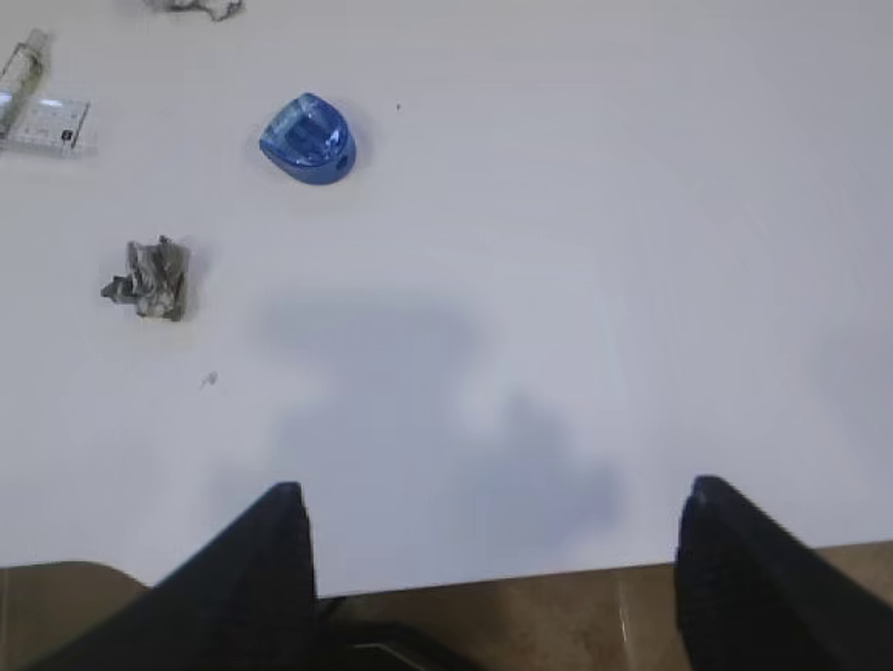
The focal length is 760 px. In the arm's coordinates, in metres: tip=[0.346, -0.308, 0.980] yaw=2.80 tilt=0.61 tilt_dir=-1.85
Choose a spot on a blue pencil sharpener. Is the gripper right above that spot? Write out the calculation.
Blue pencil sharpener: pixel (306, 139)
Going straight down, the gripper lands at: (502, 490)
Error right in the picture ≈ -0.089 m
Error up in the picture ≈ 0.160 m
Picture right, in the arm's axes = (cos(yaw), sin(yaw)) = (cos(2.80), sin(2.80)) = (-0.942, 0.335)
Picture up, in the arm's axes = (-sin(yaw), cos(yaw)) = (-0.335, -0.942)
Move = error right × picture right + error up × picture up = -0.089 × (-0.942, 0.335) + 0.160 × (-0.335, -0.942) = (0.030, -0.181) m
Goal = tip + move = (0.346, -0.308) + (0.030, -0.181) = (0.376, -0.489) m
Length of the move = √(0.030² + (-0.181)²) = 0.183 m
Lined up (within 0.02 m)? 0.183 ≥ 0.02, so no
